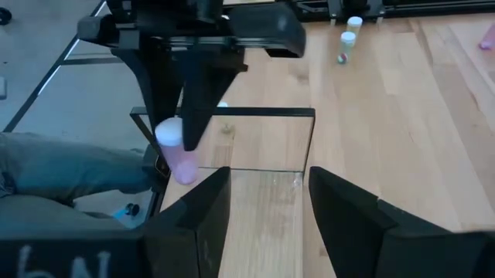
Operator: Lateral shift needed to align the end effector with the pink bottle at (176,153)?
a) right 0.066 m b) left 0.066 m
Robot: b) left 0.066 m
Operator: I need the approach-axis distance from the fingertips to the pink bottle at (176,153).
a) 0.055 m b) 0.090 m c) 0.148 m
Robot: b) 0.090 m
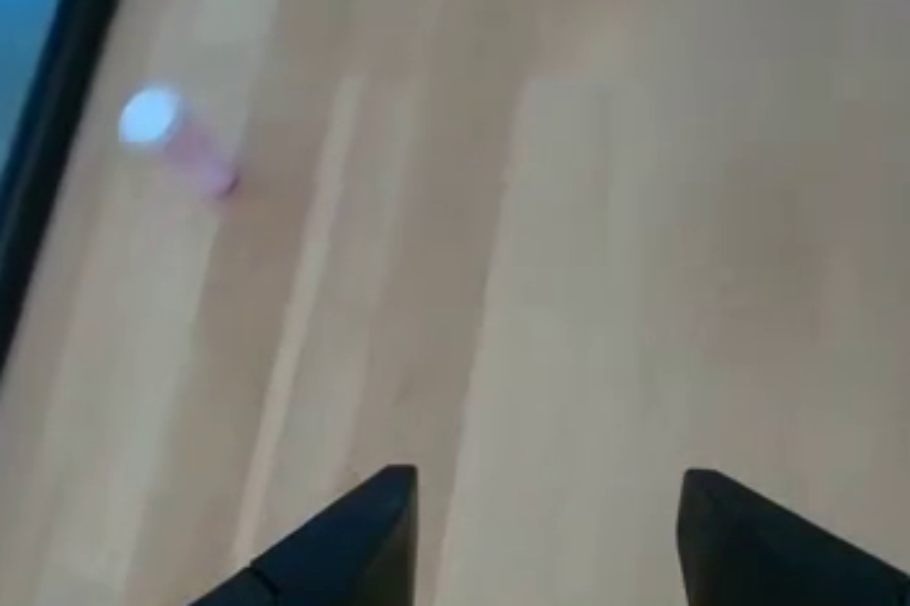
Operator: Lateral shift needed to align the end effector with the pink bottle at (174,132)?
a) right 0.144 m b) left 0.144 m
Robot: b) left 0.144 m
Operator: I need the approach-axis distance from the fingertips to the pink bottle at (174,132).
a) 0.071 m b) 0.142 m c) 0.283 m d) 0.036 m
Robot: c) 0.283 m
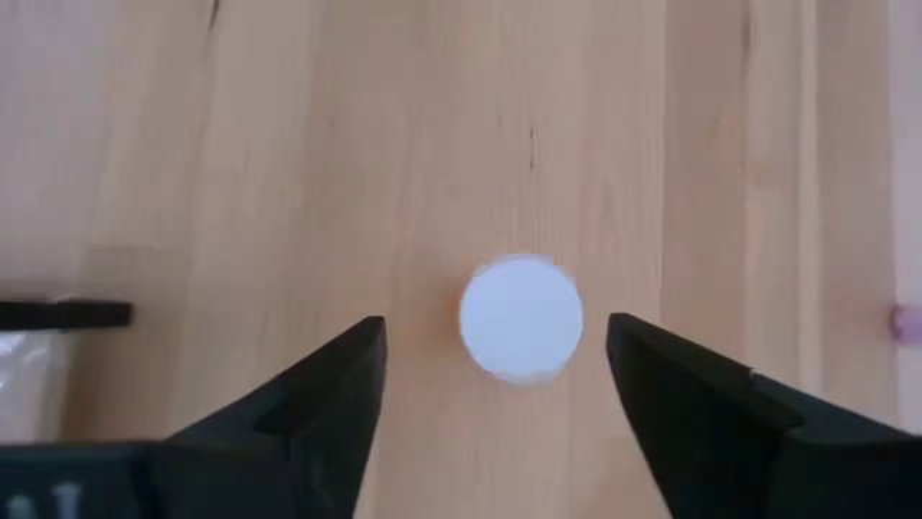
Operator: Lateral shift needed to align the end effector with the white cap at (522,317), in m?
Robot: right 0.012 m
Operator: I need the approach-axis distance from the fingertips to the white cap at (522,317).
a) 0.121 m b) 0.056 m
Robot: b) 0.056 m
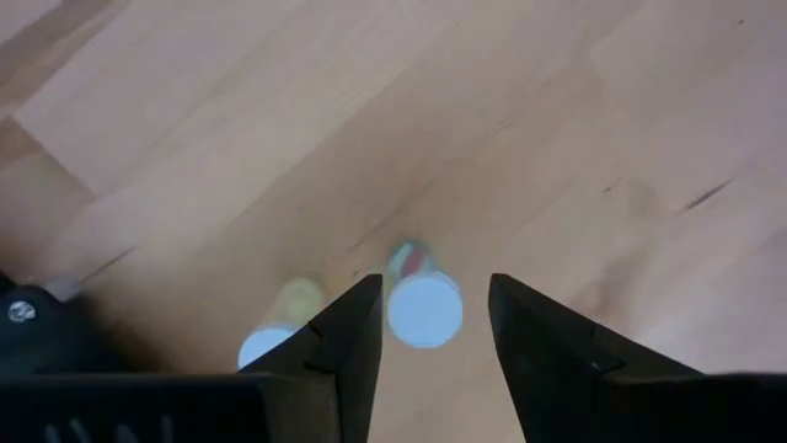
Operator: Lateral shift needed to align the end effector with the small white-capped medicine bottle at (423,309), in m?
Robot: left 0.001 m
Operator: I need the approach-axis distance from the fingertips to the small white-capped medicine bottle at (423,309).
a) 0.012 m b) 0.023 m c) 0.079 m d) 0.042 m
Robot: b) 0.023 m
